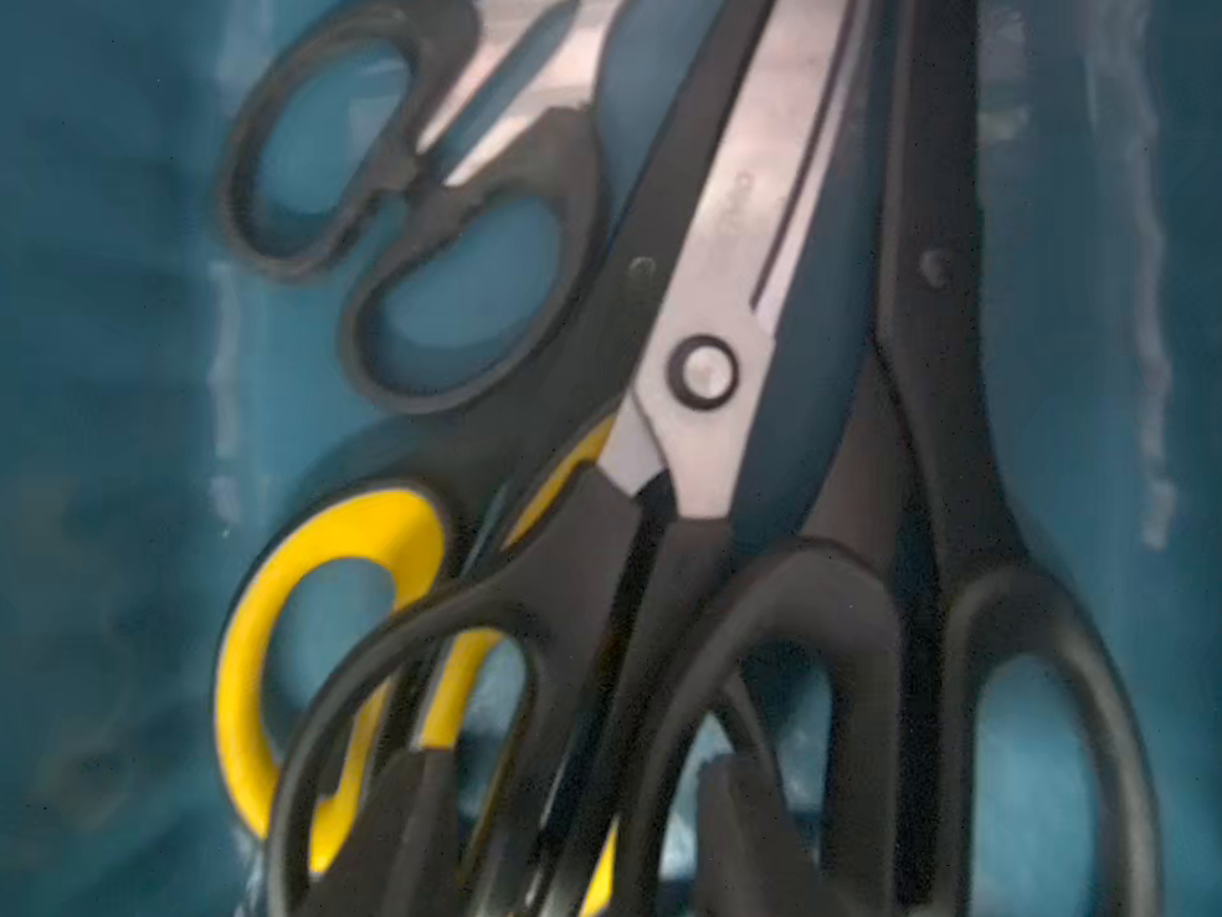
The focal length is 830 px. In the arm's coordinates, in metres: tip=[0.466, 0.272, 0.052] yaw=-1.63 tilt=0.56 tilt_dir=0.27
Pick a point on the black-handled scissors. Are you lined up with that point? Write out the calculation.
Black-handled scissors: at (597, 590)
Where the gripper would land: (601, 734)
Offset right in the image: about -0.001 m
Offset up in the image: about 0.018 m
Image right, in the arm's axes = (cos(yaw), sin(yaw)) = (cos(-1.63), sin(-1.63)) = (-0.059, -0.998)
Image up, in the arm's axes = (-sin(yaw), cos(yaw)) = (0.998, -0.059)
Move = offset right * image right + offset up * image up = -0.001 * (-0.059, -0.998) + 0.018 * (0.998, -0.059) = (0.018, 0.000) m
New position = tip + move = (0.466, 0.272) + (0.018, 0.000) = (0.484, 0.272) m
Distance to move = sqrt(0.018^2 + 0.000^2) = 0.018 m
Lined up (within 0.02 m)? 0.018 < 0.02, so yes
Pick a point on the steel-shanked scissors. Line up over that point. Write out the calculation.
Steel-shanked scissors: at (457, 37)
Where the gripper would land: (601, 734)
Offset right in the image: about -0.024 m
Offset up in the image: about 0.095 m
Image right, in the arm's axes = (cos(yaw), sin(yaw)) = (cos(-1.63), sin(-1.63)) = (-0.059, -0.998)
Image up, in the arm's axes = (-sin(yaw), cos(yaw)) = (0.998, -0.059)
Move = offset right * image right + offset up * image up = -0.024 * (-0.059, -0.998) + 0.095 * (0.998, -0.059) = (0.096, 0.018) m
New position = tip + move = (0.466, 0.272) + (0.096, 0.018) = (0.562, 0.290) m
Distance to move = sqrt(0.096^2 + 0.018^2) = 0.098 m
Lined up already (within 0.02 m)? 0.098 >= 0.02, so no
